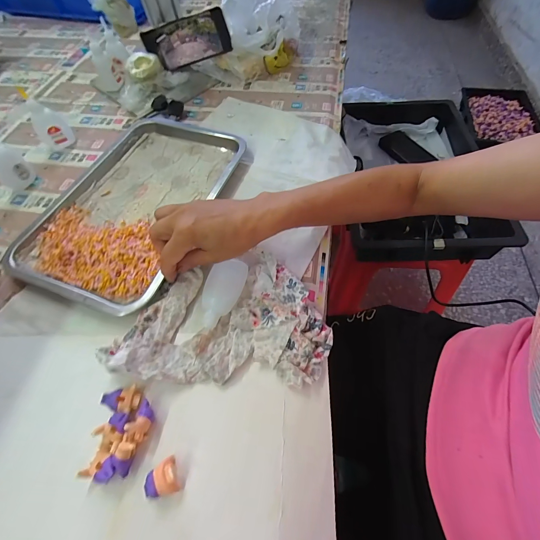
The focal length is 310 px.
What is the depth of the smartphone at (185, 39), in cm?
60.4
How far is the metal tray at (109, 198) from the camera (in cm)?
44.0
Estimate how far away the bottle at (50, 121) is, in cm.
49.9
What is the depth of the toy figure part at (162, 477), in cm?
25.4
